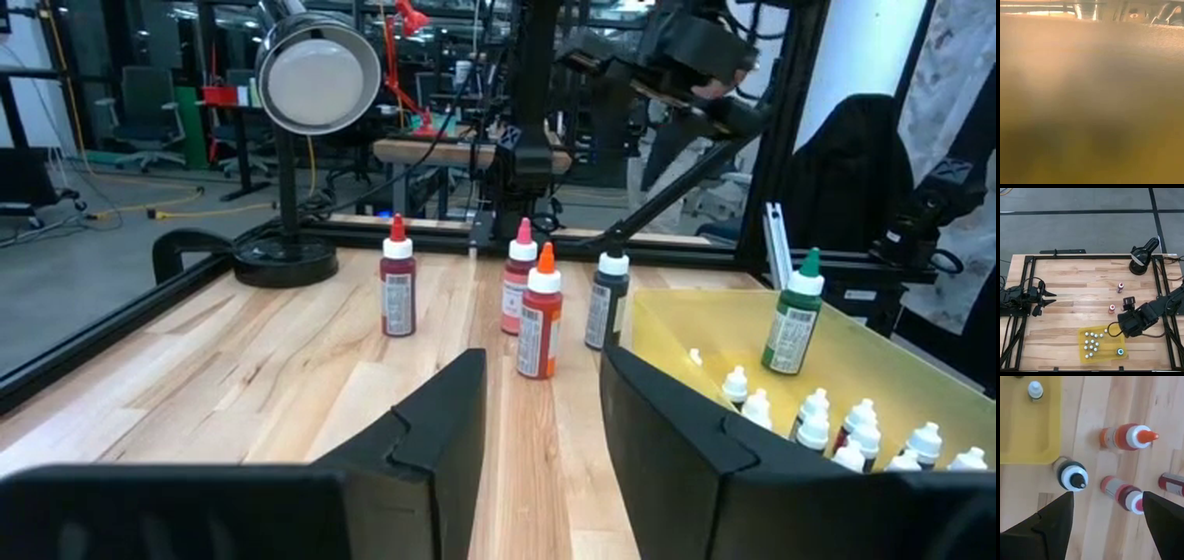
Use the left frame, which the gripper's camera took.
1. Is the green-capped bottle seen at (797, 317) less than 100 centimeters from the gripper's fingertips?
Yes
